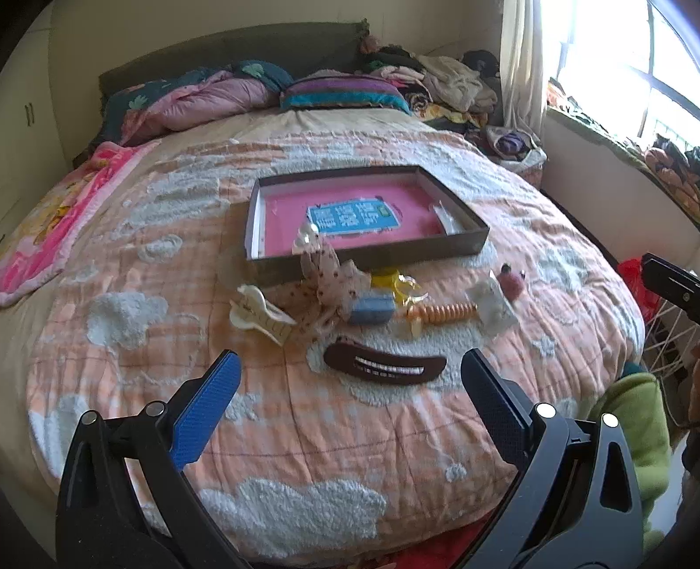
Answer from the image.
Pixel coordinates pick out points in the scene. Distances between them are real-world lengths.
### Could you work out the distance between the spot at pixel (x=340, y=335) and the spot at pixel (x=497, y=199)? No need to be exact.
about 43 cm

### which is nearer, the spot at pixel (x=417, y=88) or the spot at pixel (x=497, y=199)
the spot at pixel (x=497, y=199)

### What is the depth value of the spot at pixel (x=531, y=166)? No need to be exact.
about 118 cm

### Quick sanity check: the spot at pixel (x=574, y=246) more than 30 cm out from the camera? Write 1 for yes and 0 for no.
1

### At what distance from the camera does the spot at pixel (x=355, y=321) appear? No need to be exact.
about 26 cm

